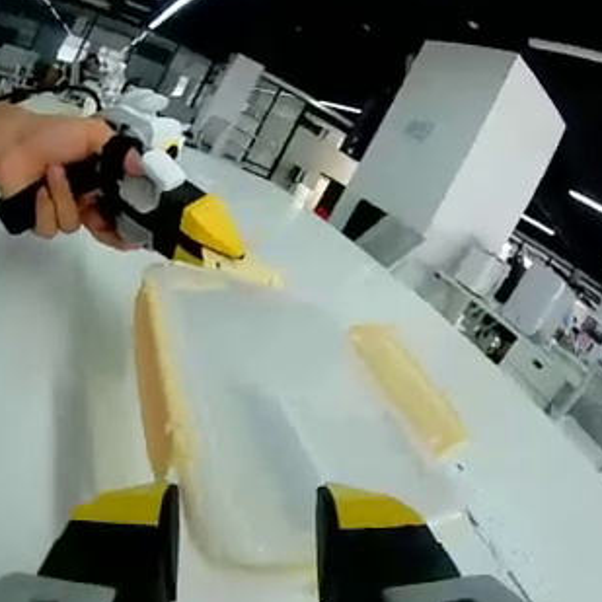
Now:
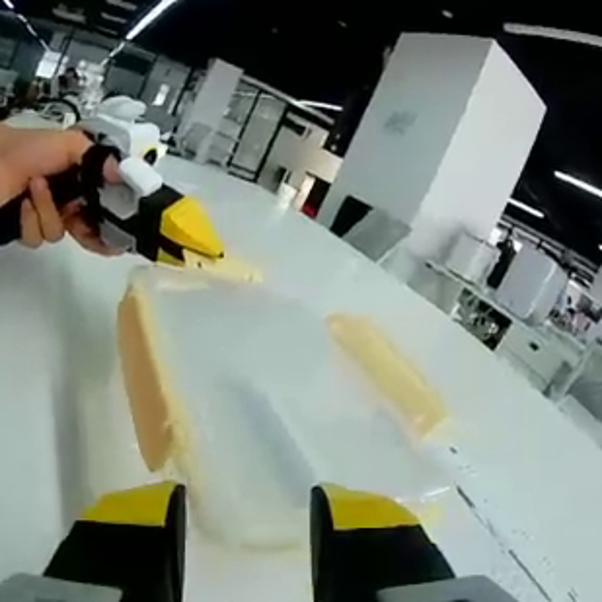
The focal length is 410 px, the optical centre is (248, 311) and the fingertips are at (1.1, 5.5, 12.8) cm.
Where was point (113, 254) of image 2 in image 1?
[129, 249]
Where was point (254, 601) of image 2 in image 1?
out of view
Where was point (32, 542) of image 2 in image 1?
[27, 543]
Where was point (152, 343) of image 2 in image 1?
[162, 343]
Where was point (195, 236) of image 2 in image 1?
[216, 235]
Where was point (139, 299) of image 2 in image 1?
[151, 296]
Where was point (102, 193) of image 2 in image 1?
[122, 186]
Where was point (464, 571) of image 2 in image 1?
[470, 572]
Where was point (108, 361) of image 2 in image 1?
[120, 358]
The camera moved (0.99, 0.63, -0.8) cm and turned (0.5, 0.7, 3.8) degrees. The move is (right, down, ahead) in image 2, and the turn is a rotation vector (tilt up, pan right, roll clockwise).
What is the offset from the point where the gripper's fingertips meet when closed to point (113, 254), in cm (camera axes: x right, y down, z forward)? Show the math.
Match in image 1: (129, 249)
Lens distortion: small
With the camera's turn undone = (129, 249) rotated by (-0.5, -0.7, -3.8) degrees = (120, 261)
Parallax in x = 120 − 113 = 7 px, too small to triangulate
Depth ≈ 32.5 cm
Right of the camera ≈ -11.2 cm
Down from the camera ≈ -4.7 cm
Offset = (right, down, depth) − fingertips = (-11.2, -4.7, 32.5) − (1.1, 5.5, 12.8) = (-12.3, -10.2, 19.7) cm
Between the fingers? no
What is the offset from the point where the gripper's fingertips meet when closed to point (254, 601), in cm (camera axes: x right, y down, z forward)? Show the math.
Match in image 1: out of view, so can't triangulate
Depth ≈ 16.2 cm
Right of the camera ≈ 0.3 cm
Down from the camera ≈ 14.0 cm
Offset = (right, down, depth) − fingertips = (0.3, 14.0, 16.2) − (1.1, 5.5, 12.8) = (-0.8, 8.5, 3.4) cm
Between the fingers? no
